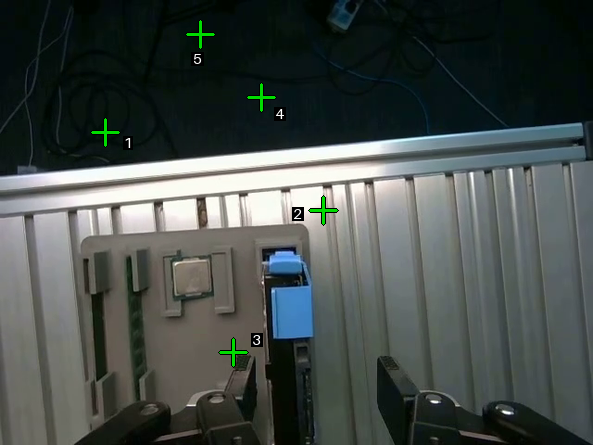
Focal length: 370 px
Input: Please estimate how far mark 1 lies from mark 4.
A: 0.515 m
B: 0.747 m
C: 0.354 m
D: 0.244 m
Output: A
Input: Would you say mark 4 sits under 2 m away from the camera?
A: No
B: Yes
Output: B
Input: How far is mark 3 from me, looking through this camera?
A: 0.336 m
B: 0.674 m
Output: A
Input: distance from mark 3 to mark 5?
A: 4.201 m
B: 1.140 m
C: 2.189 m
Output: B
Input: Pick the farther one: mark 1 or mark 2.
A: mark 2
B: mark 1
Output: B
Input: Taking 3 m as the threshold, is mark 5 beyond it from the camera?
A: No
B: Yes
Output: A
